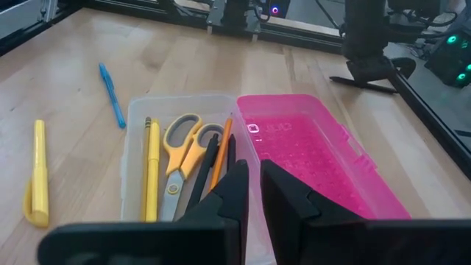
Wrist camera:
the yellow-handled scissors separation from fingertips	18 cm.
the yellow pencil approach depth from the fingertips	12 cm.
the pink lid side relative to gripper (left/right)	Right.
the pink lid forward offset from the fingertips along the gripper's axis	19 cm.
